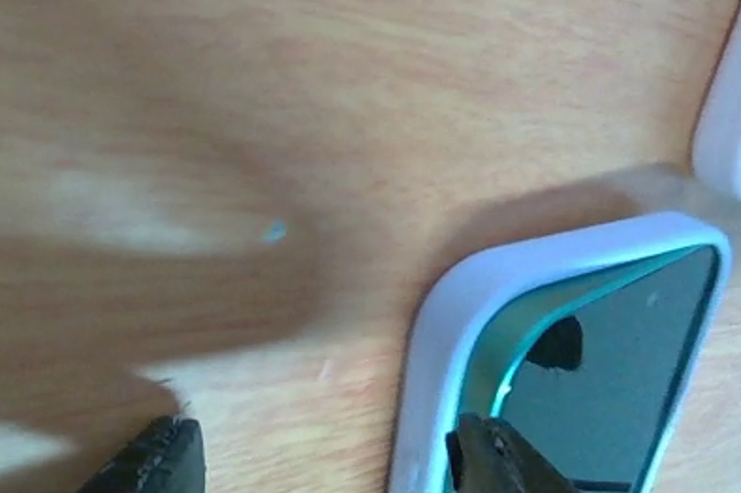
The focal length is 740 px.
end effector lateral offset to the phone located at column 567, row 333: 3.6 centimetres to the right.
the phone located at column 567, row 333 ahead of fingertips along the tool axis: 2.2 centimetres.
